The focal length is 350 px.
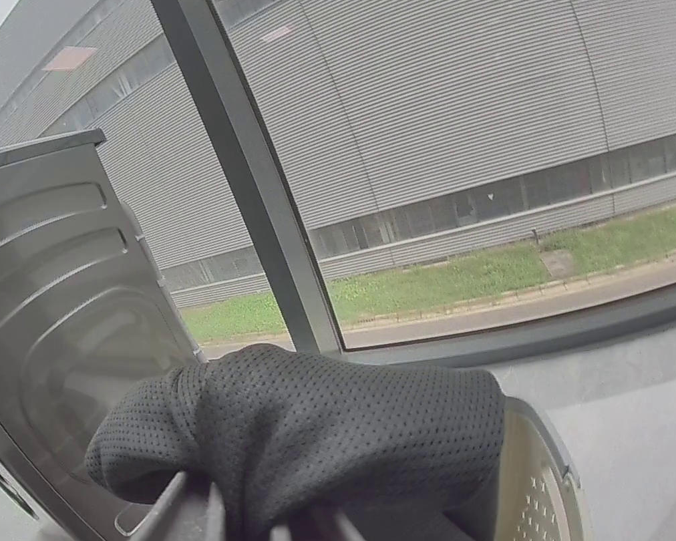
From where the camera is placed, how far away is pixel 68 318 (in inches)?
14.75

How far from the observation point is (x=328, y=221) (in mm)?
889

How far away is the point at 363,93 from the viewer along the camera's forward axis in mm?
729

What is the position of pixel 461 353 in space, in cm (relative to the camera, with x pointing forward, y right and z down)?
(89.4, 32.0, 21.1)

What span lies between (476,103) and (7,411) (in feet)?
3.187

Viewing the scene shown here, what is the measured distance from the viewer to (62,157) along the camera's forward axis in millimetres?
391

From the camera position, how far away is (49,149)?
368 millimetres

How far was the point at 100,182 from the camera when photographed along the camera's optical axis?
46.0 cm

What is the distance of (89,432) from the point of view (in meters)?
0.373

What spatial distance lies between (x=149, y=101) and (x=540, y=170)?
3.212 ft

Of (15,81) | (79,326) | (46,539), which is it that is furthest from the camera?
(15,81)

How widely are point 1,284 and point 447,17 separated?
913mm

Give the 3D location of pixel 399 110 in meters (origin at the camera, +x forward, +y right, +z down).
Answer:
(0.737, 0.149, -0.347)

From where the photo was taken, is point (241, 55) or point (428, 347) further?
point (428, 347)

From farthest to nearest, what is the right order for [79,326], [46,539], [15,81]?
[15,81]
[46,539]
[79,326]

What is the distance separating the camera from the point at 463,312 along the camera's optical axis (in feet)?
3.110

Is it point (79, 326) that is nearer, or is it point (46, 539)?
point (79, 326)

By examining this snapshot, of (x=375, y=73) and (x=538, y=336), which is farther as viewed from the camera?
(x=538, y=336)

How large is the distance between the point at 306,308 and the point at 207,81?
57.2 centimetres

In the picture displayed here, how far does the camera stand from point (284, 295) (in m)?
0.833

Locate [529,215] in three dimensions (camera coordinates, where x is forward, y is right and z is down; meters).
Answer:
(0.808, 0.462, -0.123)

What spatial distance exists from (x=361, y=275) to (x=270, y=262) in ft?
0.868

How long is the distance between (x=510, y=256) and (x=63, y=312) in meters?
0.938
